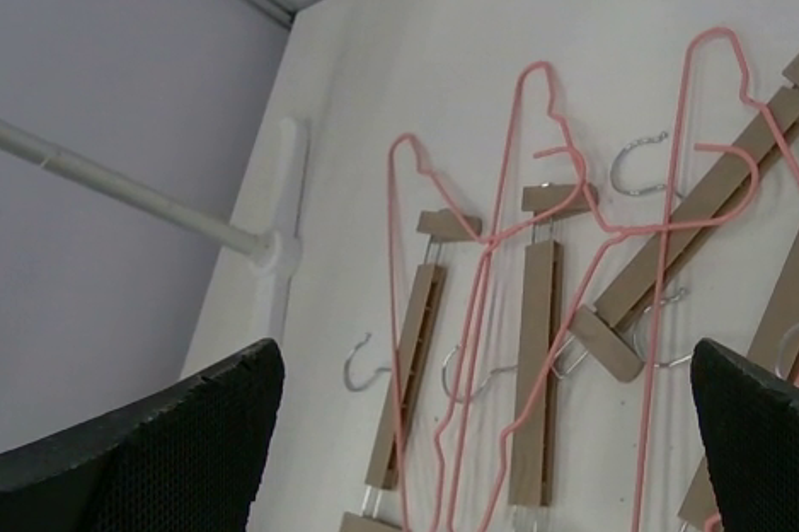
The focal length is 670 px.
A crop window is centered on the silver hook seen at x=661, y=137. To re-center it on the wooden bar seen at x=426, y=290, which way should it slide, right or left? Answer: left
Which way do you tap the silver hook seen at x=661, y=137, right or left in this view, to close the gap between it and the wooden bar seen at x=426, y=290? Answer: left
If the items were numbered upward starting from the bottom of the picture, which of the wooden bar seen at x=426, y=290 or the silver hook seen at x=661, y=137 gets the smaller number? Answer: the wooden bar
